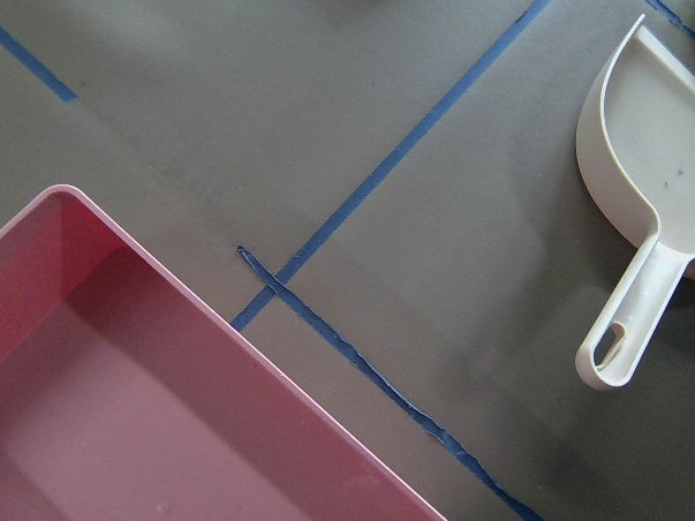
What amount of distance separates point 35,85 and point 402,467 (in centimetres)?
38.6

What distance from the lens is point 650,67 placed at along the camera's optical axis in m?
0.443

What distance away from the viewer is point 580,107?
43.5 cm

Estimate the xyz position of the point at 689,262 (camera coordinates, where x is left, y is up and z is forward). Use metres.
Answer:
(-0.228, -0.001, 0.354)

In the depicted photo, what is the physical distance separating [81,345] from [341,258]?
0.189 m

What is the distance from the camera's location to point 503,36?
17.32 inches

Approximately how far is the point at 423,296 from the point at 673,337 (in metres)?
0.197

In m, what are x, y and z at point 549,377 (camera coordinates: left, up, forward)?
(-0.149, -0.086, 0.394)

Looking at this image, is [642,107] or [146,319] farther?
[642,107]

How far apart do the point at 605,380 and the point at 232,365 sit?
0.778 ft

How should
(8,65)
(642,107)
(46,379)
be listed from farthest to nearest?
(642,107)
(8,65)
(46,379)

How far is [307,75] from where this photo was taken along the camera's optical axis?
16.50 inches

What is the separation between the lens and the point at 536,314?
1.318ft

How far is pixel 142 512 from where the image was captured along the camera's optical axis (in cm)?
35.1

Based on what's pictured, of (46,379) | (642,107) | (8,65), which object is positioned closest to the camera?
(46,379)

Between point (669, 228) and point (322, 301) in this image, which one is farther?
point (669, 228)

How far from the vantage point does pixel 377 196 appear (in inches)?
16.03

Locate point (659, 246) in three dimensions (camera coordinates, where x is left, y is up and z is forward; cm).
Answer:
(-21.3, 1.0, 36.4)

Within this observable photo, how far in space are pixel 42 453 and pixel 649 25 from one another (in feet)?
1.880

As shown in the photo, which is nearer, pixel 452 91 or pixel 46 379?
pixel 46 379

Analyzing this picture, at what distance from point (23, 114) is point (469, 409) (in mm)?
389

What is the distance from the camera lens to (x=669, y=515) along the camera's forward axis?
384mm

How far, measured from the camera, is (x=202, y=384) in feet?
1.208
